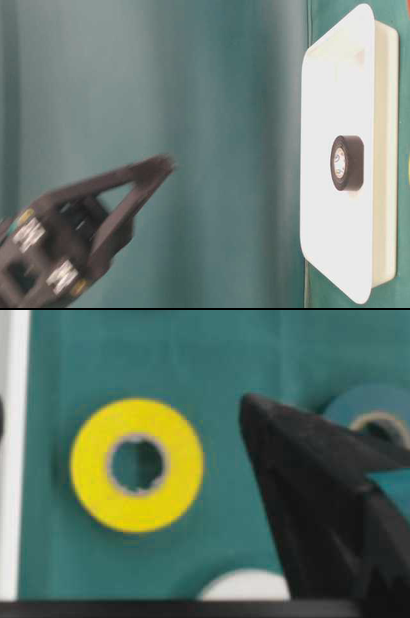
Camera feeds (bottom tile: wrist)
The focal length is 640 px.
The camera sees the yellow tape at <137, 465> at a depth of 38.3 cm.
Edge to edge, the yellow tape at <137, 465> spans 7.6 cm.
